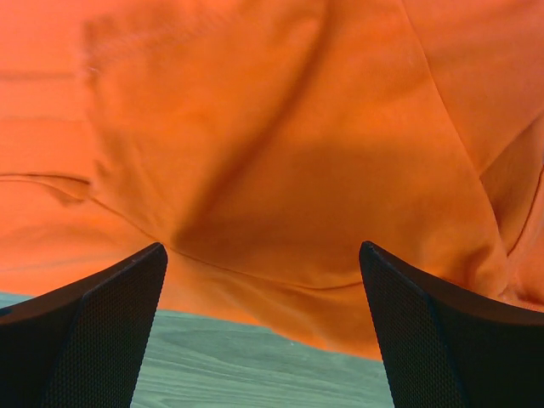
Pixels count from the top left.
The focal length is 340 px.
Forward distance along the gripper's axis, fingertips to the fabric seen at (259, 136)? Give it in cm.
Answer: 4.8cm
